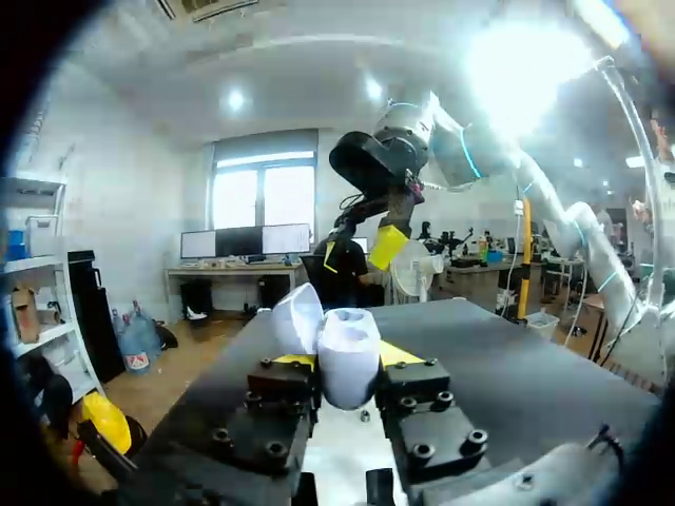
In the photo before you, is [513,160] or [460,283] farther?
[460,283]

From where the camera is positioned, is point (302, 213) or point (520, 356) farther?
point (302, 213)

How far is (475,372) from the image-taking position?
0.28 m

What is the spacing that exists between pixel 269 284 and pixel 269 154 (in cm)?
180.4

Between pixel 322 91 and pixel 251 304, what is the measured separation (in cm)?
280.7

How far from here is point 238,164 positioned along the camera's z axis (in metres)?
2.79

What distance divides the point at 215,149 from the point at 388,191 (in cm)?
348.4

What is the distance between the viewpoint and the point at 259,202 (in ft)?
9.37

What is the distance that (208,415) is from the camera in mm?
187

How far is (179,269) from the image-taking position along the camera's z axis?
6.602ft

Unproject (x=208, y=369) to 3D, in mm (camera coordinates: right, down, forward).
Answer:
(-246, 197, 299)

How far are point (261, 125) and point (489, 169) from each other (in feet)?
10.04

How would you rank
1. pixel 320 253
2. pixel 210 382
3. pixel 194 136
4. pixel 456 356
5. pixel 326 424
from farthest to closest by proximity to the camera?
1. pixel 194 136
2. pixel 320 253
3. pixel 456 356
4. pixel 210 382
5. pixel 326 424

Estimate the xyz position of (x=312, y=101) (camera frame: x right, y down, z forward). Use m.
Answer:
(-0.423, -1.896, 2.187)

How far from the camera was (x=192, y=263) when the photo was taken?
91.94 inches

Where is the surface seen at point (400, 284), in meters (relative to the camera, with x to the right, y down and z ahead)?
(0.288, 0.143, 1.187)

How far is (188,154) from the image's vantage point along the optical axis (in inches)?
90.57

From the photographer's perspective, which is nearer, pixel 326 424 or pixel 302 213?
pixel 326 424

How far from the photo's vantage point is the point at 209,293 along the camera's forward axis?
2.54m

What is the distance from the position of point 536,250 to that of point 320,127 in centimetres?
302.7

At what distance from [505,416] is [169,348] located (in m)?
2.45

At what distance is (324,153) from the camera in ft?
9.20

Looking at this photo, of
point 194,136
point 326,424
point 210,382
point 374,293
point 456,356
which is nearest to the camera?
point 326,424
